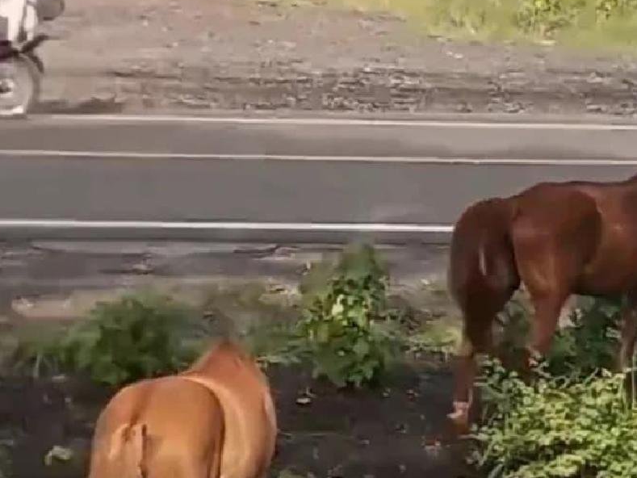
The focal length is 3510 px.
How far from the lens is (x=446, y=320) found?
1536 centimetres

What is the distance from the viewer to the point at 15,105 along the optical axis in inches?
961

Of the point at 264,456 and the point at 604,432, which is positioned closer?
the point at 264,456

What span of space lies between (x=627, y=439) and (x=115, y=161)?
11454mm

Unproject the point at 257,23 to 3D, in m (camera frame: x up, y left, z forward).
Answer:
(1.70, 0.48, 27.68)

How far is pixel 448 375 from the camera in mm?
13589

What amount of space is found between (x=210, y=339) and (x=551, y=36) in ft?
47.3

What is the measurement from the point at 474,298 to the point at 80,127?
1270cm

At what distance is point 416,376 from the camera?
13.6m

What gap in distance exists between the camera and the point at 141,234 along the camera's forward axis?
18.4 meters

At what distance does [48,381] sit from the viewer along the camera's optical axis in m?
13.2

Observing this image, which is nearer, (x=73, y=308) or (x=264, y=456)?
(x=264, y=456)

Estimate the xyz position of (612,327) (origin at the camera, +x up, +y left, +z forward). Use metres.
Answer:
(-0.34, -1.12, 13.31)

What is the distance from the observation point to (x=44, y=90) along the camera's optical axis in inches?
990

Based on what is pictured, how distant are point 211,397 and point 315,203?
447 inches

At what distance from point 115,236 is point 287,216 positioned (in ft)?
4.38

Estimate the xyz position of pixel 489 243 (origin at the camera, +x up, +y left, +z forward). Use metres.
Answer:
(-0.01, -0.56, 11.42)

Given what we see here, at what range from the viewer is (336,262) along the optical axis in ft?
47.9

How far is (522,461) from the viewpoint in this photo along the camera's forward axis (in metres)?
11.3

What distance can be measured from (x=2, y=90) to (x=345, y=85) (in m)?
3.37

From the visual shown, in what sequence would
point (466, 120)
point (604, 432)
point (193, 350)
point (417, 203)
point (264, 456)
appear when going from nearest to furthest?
point (264, 456), point (604, 432), point (193, 350), point (417, 203), point (466, 120)

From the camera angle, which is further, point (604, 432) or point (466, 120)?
point (466, 120)

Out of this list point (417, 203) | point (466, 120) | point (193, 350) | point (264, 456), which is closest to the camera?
point (264, 456)
